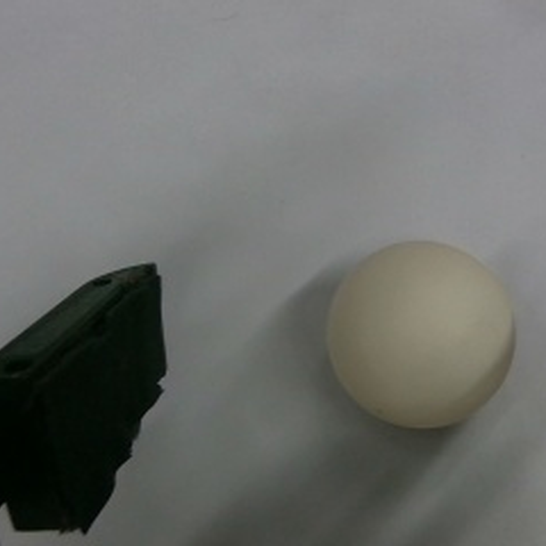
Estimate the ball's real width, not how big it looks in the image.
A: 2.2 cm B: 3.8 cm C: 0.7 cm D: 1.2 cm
B: 3.8 cm
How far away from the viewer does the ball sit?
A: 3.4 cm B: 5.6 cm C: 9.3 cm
C: 9.3 cm
